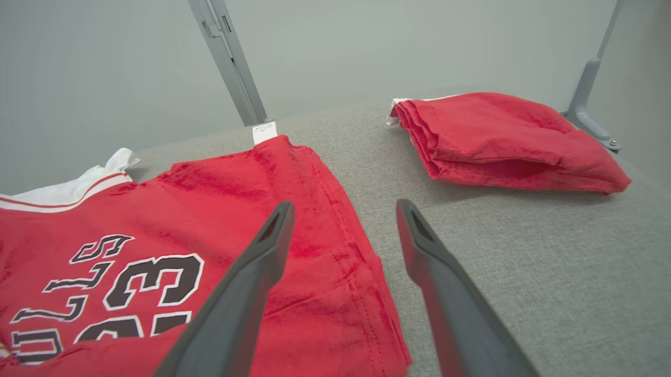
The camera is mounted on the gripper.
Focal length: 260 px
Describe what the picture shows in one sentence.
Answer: Two dark gripper fingers reach over a grey surface where a red garment with lettering lies on the left and another piece of red fabric sits at the upper right.
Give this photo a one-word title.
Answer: Jerseys
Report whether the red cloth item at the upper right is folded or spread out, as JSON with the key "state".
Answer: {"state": "folded"}
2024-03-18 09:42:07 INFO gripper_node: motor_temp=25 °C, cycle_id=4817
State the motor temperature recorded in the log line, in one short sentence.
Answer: The motor temperature recorded is 25 °C.
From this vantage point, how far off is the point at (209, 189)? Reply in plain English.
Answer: That's 27.3 cm.
